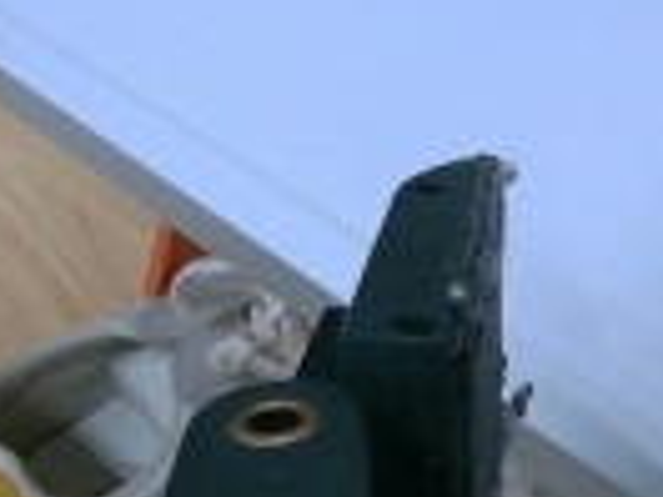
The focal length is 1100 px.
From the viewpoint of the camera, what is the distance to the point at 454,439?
7.3 centimetres

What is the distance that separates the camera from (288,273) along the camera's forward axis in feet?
0.51

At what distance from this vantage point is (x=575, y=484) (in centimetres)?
13.0

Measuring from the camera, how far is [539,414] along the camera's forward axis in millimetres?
130

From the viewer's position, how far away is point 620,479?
123 mm

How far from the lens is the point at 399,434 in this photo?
0.07 m

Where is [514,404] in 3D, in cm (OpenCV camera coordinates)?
(2.2, 1.9, 13.0)

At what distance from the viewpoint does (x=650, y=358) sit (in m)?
0.13

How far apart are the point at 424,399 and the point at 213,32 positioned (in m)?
0.14

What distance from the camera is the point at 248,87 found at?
18.8cm

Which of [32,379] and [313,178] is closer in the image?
[313,178]

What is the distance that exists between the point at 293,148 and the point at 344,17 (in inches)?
1.35

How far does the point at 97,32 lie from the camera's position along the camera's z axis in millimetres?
206

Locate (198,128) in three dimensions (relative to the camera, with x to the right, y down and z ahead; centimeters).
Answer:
(-2.0, -1.9, 18.2)

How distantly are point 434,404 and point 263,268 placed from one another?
0.304 ft

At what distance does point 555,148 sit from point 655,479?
6.0 centimetres

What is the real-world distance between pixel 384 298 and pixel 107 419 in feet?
0.72

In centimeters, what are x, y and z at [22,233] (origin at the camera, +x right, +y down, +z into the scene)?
(-10.8, -0.6, 42.4)

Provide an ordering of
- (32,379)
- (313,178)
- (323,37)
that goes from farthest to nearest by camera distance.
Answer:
(32,379), (323,37), (313,178)

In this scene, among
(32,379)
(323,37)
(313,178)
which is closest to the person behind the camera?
(313,178)

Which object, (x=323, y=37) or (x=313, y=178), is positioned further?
(x=323, y=37)

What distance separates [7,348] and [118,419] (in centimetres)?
11.6
